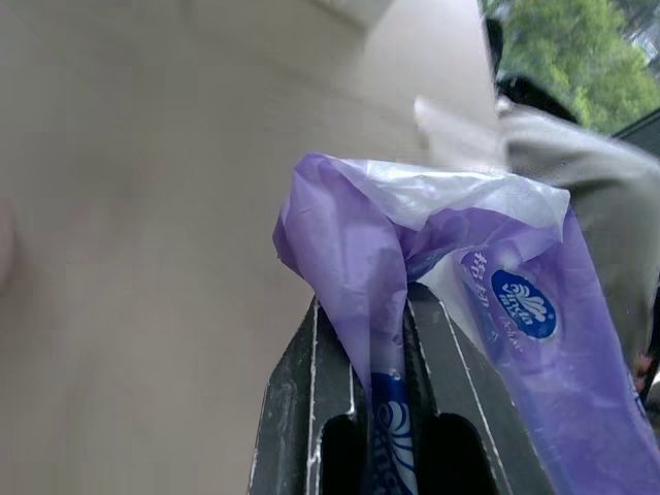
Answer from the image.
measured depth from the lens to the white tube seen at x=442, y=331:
not in the image
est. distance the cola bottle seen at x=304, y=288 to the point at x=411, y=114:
no cola bottle in this image
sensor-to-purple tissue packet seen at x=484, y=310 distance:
11.8 cm
